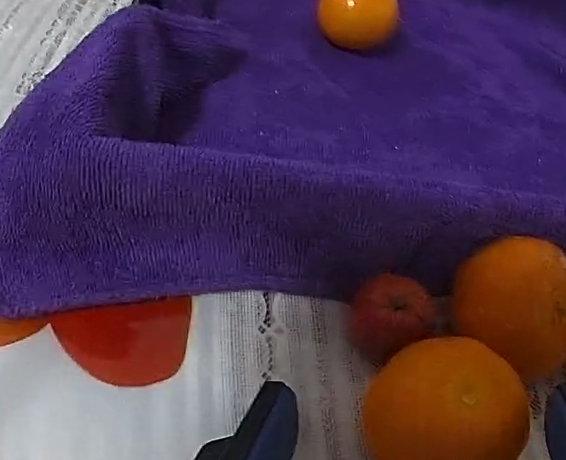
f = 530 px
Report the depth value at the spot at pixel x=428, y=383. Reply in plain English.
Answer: 10.8 centimetres, roughly.
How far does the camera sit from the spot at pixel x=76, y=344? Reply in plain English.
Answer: Looks like 12.7 centimetres.
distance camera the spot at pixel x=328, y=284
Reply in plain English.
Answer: I'd say 14.5 centimetres.
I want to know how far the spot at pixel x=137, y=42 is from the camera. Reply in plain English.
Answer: Roughly 15.3 centimetres.
